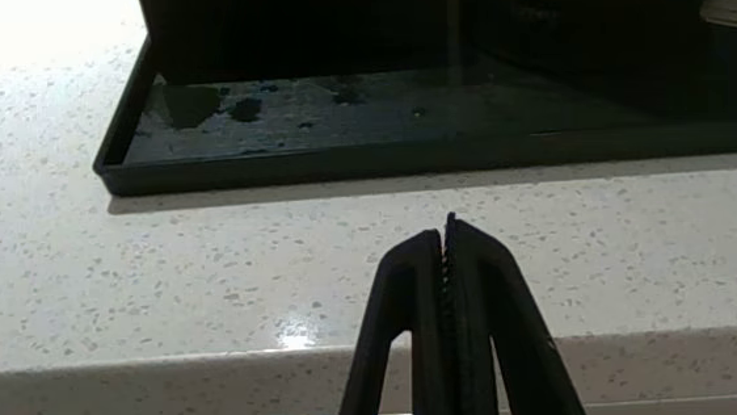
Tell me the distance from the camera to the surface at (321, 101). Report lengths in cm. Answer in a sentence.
The range from the camera to the surface at (321, 101) is 42.1 centimeters.

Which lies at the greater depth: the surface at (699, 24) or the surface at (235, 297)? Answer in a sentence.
Of the pair the surface at (699, 24) and the surface at (235, 297), the one farther out is the surface at (699, 24).

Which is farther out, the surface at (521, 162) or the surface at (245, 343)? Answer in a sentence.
Looking at the surface at (521, 162) and the surface at (245, 343), the one further back is the surface at (521, 162).

